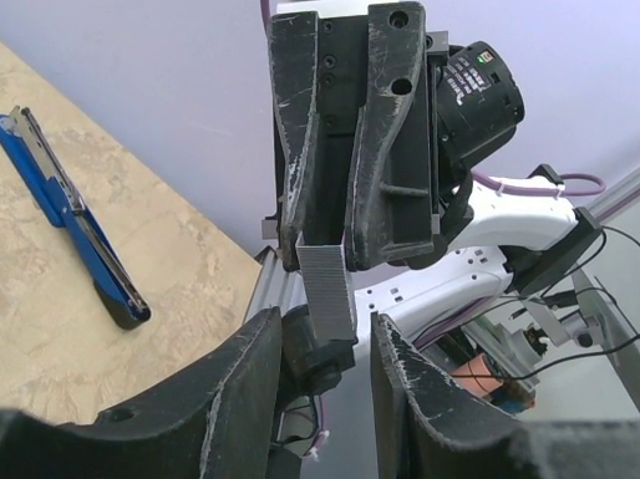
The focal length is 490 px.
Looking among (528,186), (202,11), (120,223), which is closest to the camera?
(528,186)

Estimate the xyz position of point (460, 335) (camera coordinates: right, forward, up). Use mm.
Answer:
(330, 1122, -226)

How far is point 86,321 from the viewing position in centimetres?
48.0

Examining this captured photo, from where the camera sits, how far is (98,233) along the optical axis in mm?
527

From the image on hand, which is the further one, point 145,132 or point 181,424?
point 145,132

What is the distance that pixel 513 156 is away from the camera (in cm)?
70.7

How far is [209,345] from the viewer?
58.5cm

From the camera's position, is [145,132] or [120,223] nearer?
[120,223]

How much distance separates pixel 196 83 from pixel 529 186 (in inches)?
18.93

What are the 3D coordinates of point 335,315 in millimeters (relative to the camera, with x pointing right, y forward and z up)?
(5, 137, -21)

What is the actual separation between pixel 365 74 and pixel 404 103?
3.2cm

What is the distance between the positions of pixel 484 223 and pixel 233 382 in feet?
1.132

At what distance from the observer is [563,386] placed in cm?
189.0

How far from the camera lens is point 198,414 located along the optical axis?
7.5 centimetres

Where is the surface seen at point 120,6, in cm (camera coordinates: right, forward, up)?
(-26.4, 65.9, 30.9)

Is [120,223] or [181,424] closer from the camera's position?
[181,424]

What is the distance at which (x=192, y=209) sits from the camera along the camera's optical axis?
0.741 metres

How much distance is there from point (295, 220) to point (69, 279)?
43.7 cm

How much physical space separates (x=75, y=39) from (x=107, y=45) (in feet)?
0.143

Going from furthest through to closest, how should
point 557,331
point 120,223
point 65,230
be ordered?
point 557,331
point 120,223
point 65,230

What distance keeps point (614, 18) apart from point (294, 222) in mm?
683

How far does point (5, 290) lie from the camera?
440 millimetres

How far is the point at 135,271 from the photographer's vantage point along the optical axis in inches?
22.43
